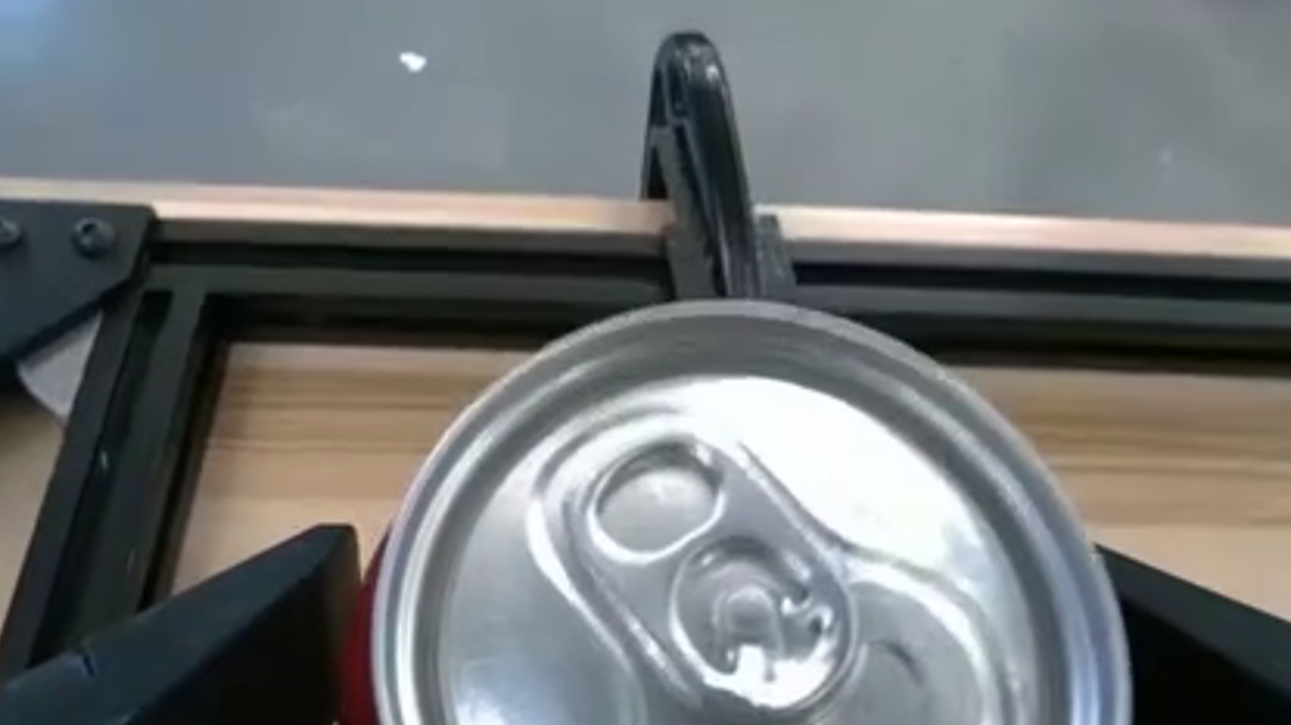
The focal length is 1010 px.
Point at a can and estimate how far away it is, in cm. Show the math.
Pixel: (738, 686)
Edges: (359, 626), (1121, 626)
Apparent size = 1121 - 359 = 762 px
True size ≈ 5.9 cm
Distance from the camera = focal length × true size / apparent size = 1010 × 5.9 / 762 = 7.8 cm
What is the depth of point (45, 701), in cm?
6.6
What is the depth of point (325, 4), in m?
1.606
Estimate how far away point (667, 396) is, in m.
0.086
